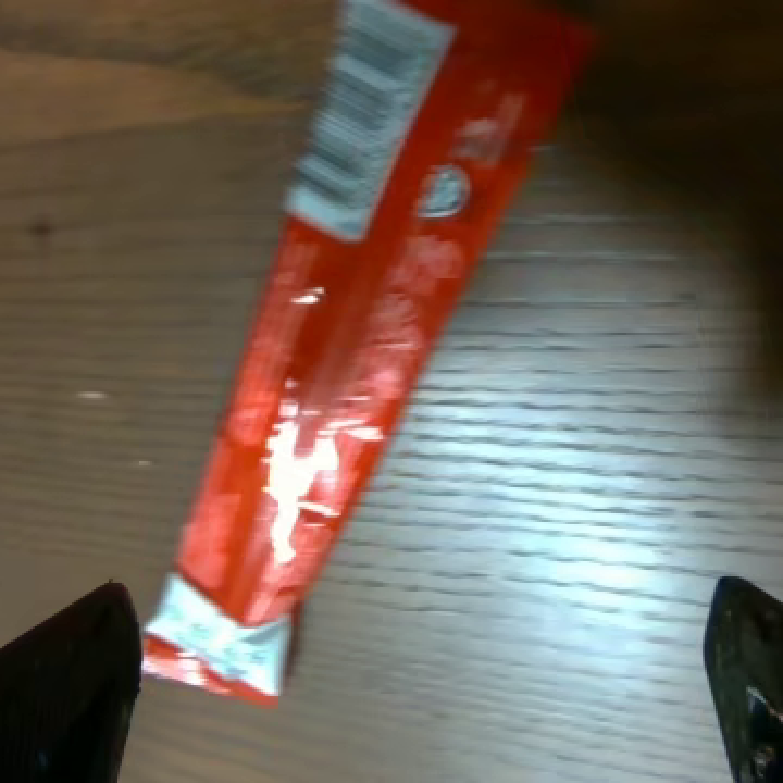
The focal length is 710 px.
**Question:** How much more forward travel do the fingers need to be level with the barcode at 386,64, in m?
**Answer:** 0.037 m

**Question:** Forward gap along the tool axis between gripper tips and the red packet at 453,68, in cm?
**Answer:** 3.5 cm

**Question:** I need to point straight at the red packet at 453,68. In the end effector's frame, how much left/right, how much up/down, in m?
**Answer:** 0.006 m to the right and 0.071 m up

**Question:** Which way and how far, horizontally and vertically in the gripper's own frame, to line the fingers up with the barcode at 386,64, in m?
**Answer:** 0.004 m to the left and 0.072 m up

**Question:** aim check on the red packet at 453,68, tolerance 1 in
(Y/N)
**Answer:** N

